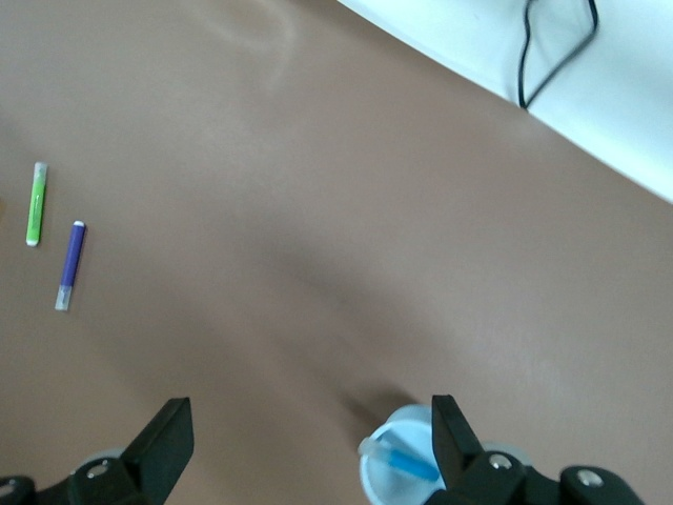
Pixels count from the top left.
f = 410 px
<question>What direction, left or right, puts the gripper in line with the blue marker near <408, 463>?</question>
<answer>right</answer>
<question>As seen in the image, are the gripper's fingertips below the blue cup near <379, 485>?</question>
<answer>no</answer>
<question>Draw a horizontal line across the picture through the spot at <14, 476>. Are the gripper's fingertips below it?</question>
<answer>no</answer>
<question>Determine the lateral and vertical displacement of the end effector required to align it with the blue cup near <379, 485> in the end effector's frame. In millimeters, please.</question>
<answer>right by 52 mm; down by 191 mm</answer>
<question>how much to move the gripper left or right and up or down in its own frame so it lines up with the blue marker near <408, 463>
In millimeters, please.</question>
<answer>right by 82 mm; down by 174 mm</answer>
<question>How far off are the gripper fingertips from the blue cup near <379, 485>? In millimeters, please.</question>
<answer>288 mm</answer>
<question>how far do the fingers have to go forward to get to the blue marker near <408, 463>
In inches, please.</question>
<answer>8.6 in</answer>
